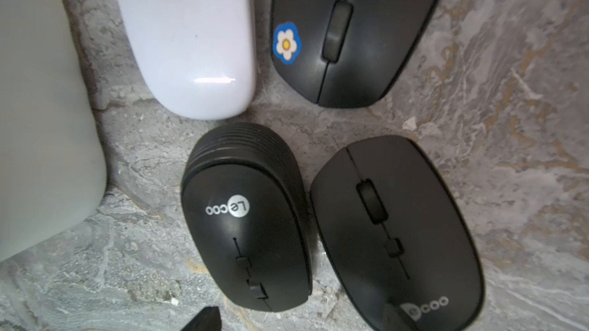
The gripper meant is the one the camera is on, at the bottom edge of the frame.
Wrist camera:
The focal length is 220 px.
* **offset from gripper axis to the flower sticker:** 0 inches left / 4 inches up.
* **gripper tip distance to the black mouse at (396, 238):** 2 inches.
